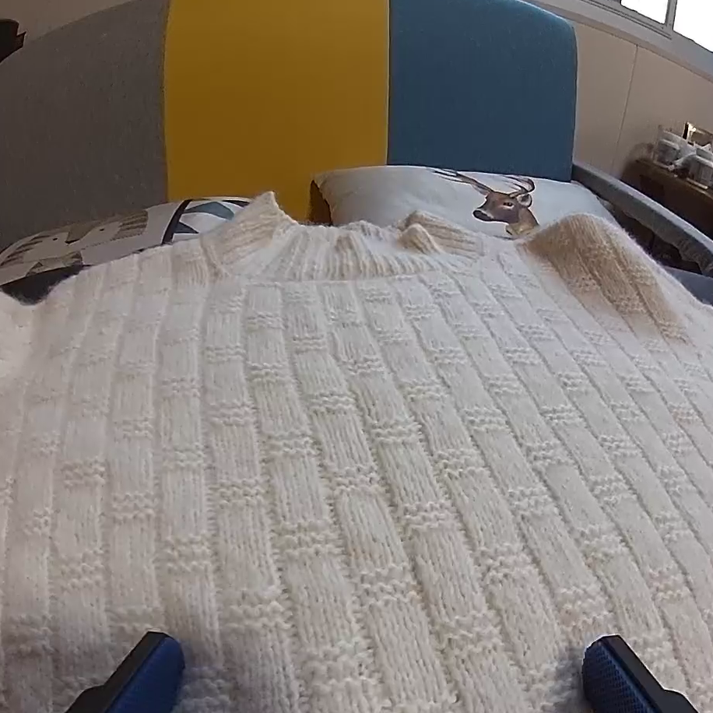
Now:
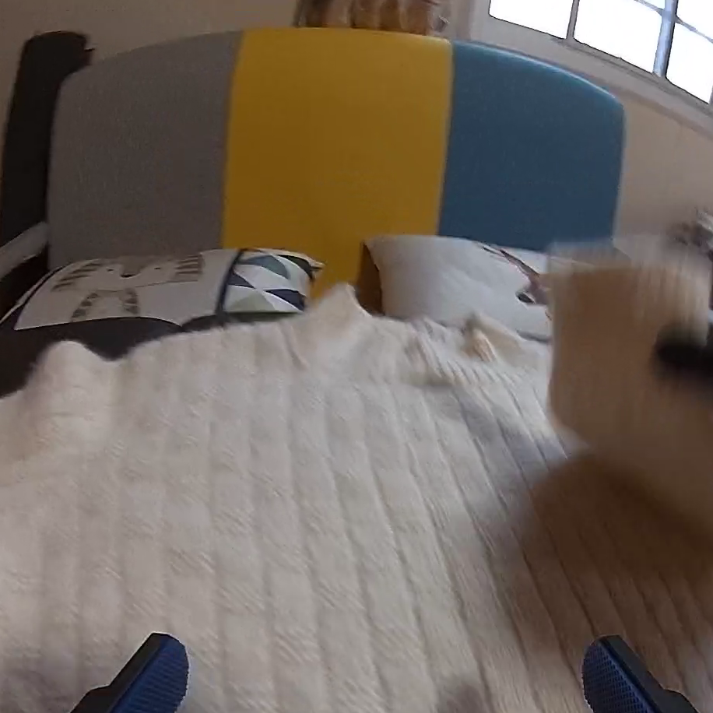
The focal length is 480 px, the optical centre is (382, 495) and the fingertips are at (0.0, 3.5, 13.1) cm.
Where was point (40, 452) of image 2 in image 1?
out of view
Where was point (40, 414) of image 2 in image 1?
out of view
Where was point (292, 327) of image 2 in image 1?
[211, 239]
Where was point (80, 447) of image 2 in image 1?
out of view
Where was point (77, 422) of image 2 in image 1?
out of view
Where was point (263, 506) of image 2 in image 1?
[164, 407]
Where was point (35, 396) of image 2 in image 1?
out of view
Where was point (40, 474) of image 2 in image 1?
out of view
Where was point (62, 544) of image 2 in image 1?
out of view
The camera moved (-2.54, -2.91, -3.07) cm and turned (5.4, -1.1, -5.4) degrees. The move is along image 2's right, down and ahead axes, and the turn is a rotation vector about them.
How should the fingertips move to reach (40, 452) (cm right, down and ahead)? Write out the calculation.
Same point in image 1: out of view, so can't triangulate
Depth by eye ≈ 19.1 cm
Right of the camera ≈ -16.7 cm
Down from the camera ≈ -2.1 cm
Offset = (right, down, depth) − fingertips = (-16.7, -2.1, 19.1) − (0.0, 3.5, 13.1) = (-16.7, -5.6, 6.0) cm
Is that point where the fingertips would close? no
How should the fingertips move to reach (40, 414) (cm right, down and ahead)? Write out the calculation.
Same point in image 1: out of view, so can't triangulate
Depth by eye ≈ 20.3 cm
Right of the camera ≈ -17.9 cm
Down from the camera ≈ -4.2 cm
Offset = (right, down, depth) − fingertips = (-17.9, -4.2, 20.3) − (0.0, 3.5, 13.1) = (-17.9, -7.7, 7.2) cm
Is that point where the fingertips would close? no
